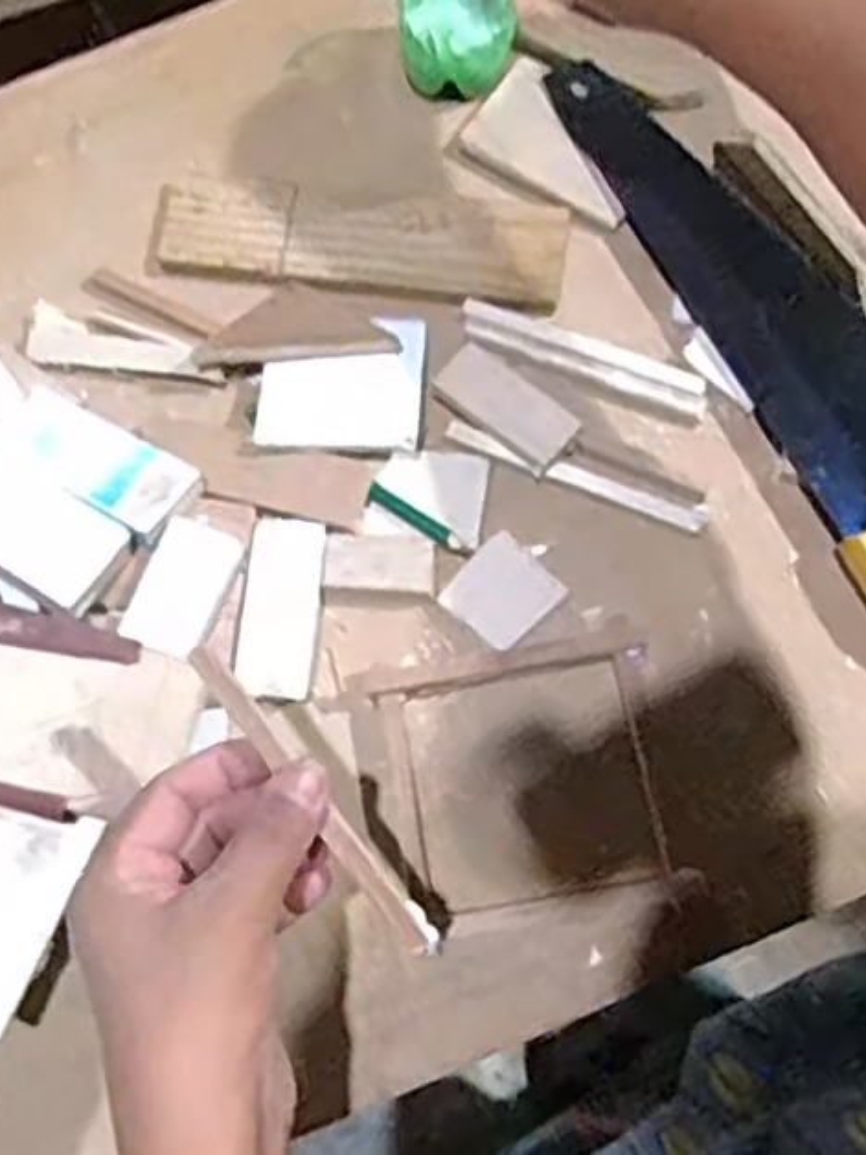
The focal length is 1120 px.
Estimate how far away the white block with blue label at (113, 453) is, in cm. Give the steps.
Edge pixels: (19, 408), (176, 508)
Physical size ≈ 8.3 cm
Apparent size = √((176 − 19)² + (508 − 408)²) = 186 px
Depth = focal length × physical size ÷ apparent size = 1120 × 8.3 ÷ 186 = 50.0 cm
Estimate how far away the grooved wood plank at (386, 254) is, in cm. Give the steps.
Edge pixels: (155, 215), (566, 260)
Physical size ≈ 20.4 cm
Apparent size = √((566 − 155)² + (260 − 215)²) = 413 px
Depth = focal length × physical size ÷ apparent size = 1120 × 20.4 ÷ 413 = 55.3 cm
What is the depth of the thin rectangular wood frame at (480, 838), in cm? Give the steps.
Edge pixels: (349, 695), (644, 644)
Physical size ≈ 12.4 cm
Apparent size = √((644 − 349)² + (695 − 644)²) = 299 px
Depth = focal length × physical size ÷ apparent size = 1120 × 12.4 ÷ 299 = 46.4 cm
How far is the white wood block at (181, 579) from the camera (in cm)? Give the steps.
Edge pixels: (211, 526), (152, 650)
Physical size ≈ 5.9 cm
Apparent size = √((211 − 152)² + (650 − 526)²) = 137 px
Depth = focal length × physical size ÷ apparent size = 1120 × 5.9 ÷ 137 = 48.2 cm
